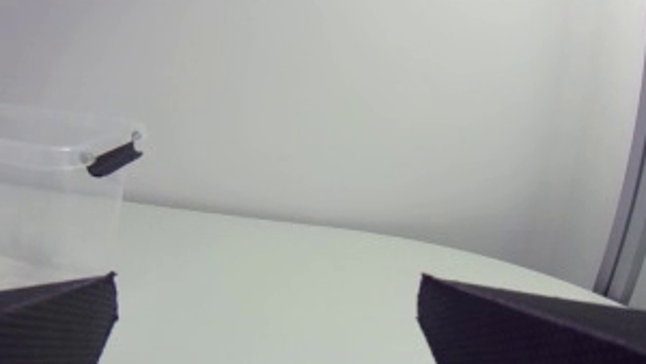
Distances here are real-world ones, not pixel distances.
The distance of the spot at pixel [410, 324] from the spot at pixel [171, 268] is about 28.4 centimeters.
A straight line from the spot at pixel [91, 169] to the spot at pixel [367, 255] would be 44.8 centimeters long.
Relative to the camera, the spot at pixel [91, 169] sits at a depth of 34.6 centimeters.
